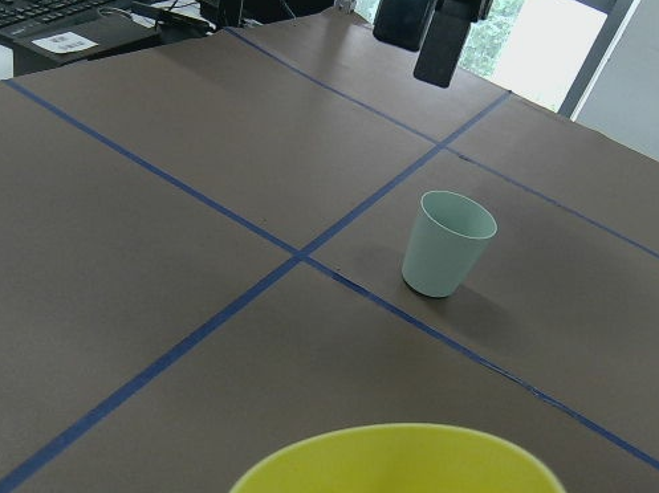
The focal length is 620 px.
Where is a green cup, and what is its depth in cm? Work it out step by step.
Pixel: (434, 269)
Opposite edges: (411, 286), (469, 198)
Span in the image = √((469 − 411)² + (286 − 198)²) = 105 px
Physical span ≈ 10.3 cm
Distance = focal length × physical span ÷ span in the image = 620 × 10.3 ÷ 105 = 60.8 cm
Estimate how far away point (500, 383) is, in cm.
54.2
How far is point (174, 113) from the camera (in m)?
0.73
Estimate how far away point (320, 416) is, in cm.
45.5
